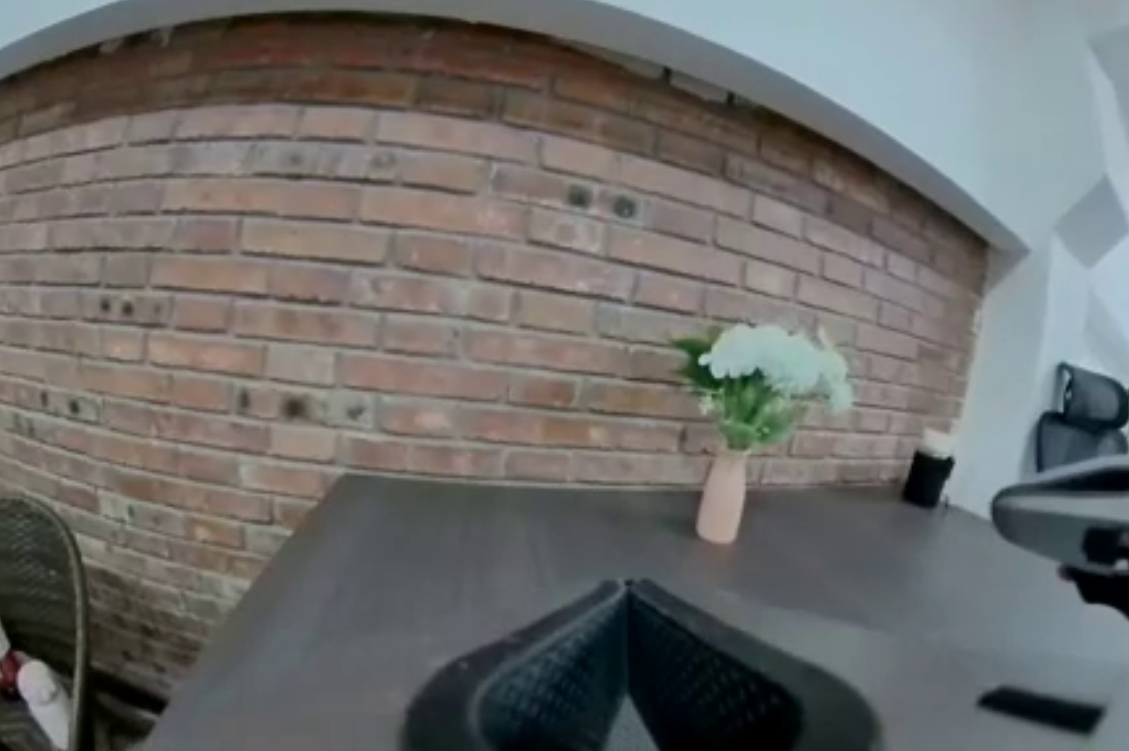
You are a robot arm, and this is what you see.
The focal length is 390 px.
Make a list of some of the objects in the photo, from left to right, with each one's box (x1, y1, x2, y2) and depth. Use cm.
white flower bouquet: [675, 323, 851, 452]; 43.0 cm
pink vase: [696, 452, 748, 544]; 50.6 cm

